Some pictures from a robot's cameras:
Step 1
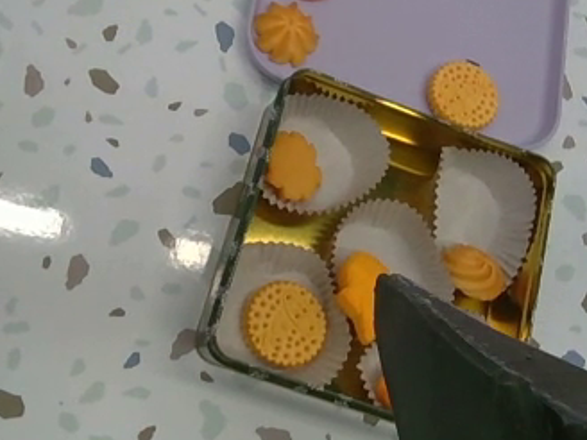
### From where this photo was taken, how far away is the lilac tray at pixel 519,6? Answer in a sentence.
It's about 20.1 inches away.

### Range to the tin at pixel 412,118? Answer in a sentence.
Its depth is about 16.5 inches.

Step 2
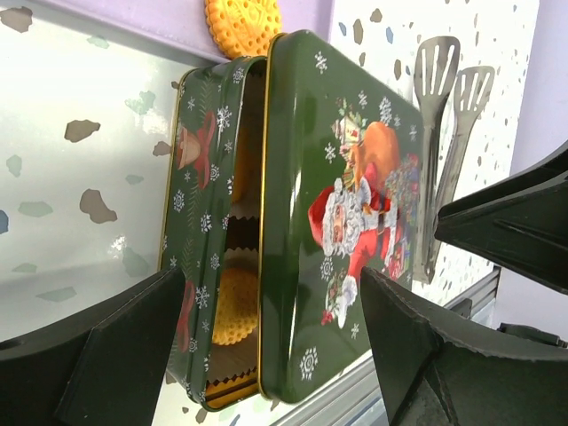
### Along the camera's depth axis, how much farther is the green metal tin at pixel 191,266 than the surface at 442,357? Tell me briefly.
by 3.7 inches

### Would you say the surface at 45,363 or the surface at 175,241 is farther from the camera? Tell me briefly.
The surface at 175,241, I'd say.

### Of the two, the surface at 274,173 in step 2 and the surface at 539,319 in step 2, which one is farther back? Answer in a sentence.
The surface at 539,319 in step 2 sits farther back.

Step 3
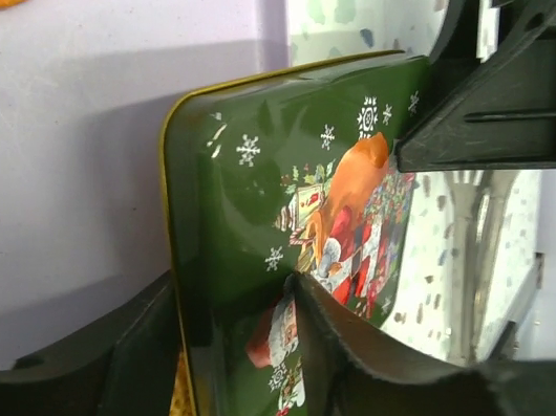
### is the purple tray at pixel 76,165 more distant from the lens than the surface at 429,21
No

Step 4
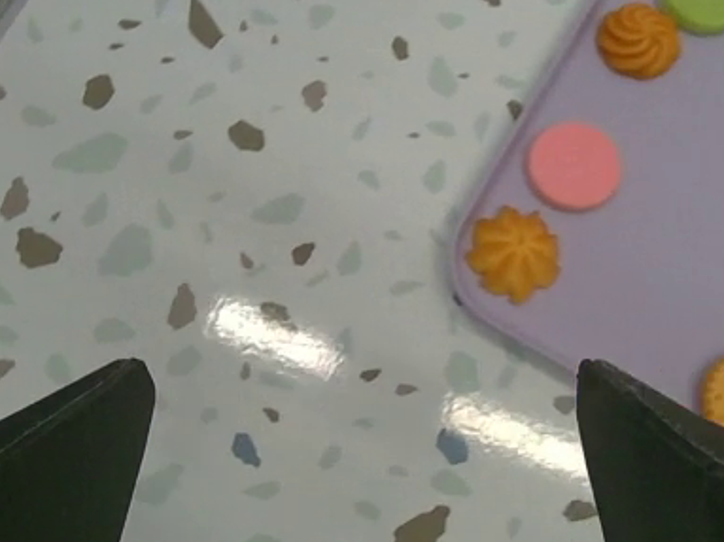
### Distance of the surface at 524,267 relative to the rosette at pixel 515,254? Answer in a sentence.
It's about 0.3 inches.

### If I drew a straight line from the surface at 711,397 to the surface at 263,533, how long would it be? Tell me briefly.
Straight line: 7.6 inches.

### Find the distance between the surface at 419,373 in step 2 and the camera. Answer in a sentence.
It's roughly 3.3 inches from the lens.

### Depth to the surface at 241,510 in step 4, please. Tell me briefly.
About 11.9 inches.

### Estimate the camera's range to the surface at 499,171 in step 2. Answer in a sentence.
That's 25.2 inches.

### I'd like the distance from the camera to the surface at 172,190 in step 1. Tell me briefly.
About 16.3 inches.

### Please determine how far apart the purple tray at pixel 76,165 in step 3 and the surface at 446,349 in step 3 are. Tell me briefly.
About 16.7 inches, straight-line.

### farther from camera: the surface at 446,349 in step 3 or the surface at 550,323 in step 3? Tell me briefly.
The surface at 550,323 in step 3, by depth.

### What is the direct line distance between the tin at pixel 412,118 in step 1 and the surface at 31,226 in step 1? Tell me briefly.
Roughly 9.1 inches in a straight line.

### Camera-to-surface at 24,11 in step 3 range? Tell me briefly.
Estimated at 4.3 inches.

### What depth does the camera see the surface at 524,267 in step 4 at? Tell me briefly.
12.7 inches, roughly.

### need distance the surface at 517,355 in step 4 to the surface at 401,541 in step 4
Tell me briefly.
~3.6 inches

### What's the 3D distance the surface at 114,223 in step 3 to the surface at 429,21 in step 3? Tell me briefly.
Roughly 10.9 inches in a straight line.

